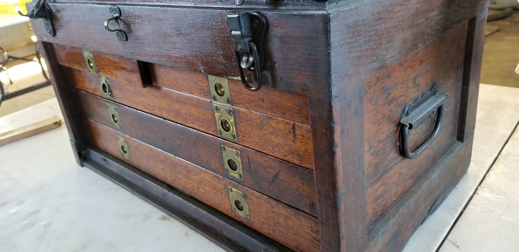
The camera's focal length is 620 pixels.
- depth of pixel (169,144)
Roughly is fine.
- About 0.88 metres.
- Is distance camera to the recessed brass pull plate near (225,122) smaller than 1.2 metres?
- Yes.
